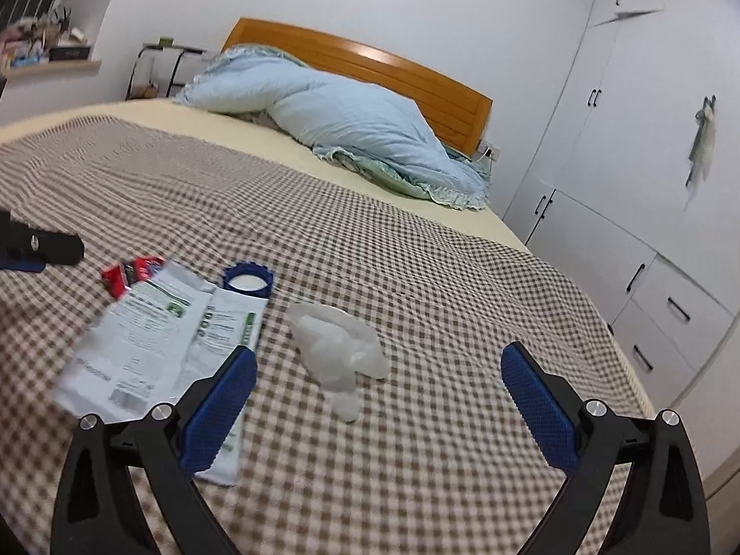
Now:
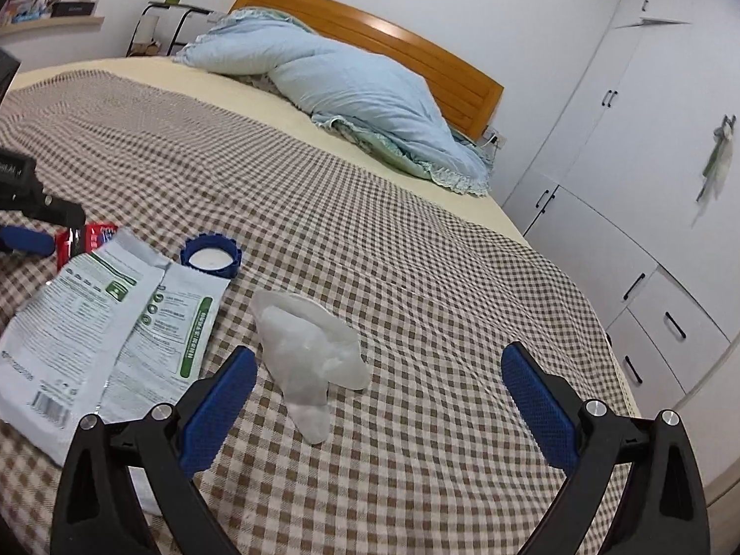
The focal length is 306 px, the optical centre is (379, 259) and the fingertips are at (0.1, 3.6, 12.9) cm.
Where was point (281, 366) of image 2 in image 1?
[317, 362]
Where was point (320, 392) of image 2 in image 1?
[350, 381]
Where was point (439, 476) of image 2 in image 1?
[453, 446]
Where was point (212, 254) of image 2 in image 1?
[248, 278]
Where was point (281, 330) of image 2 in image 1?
[315, 333]
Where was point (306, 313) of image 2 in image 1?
[334, 319]
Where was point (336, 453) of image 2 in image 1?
[366, 428]
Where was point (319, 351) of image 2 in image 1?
[347, 347]
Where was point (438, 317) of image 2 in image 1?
[444, 319]
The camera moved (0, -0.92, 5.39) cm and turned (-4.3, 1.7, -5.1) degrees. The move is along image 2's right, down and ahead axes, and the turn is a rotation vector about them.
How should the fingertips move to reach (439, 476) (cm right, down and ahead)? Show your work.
Same point in image 1: (453, 446)
Lens distortion: too large to triangulate
Depth by eye ≈ 17.1 cm
Right of the camera ≈ 4.2 cm
Down from the camera ≈ 15.1 cm
Offset = (right, down, depth) - fingertips = (4.2, 15.1, 17.1) - (0.1, 3.6, 12.9) = (4.1, 11.5, 4.2) cm
Between the fingers? no
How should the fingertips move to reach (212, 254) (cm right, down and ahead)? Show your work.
Same point in image 1: (248, 278)
Lens distortion: too large to triangulate
Depth by eye ≈ 23.4 cm
Right of the camera ≈ -14.3 cm
Down from the camera ≈ -0.4 cm
Offset = (right, down, depth) - fingertips = (-14.3, -0.4, 23.4) - (0.1, 3.6, 12.9) = (-14.4, -4.0, 10.5) cm
Between the fingers? no
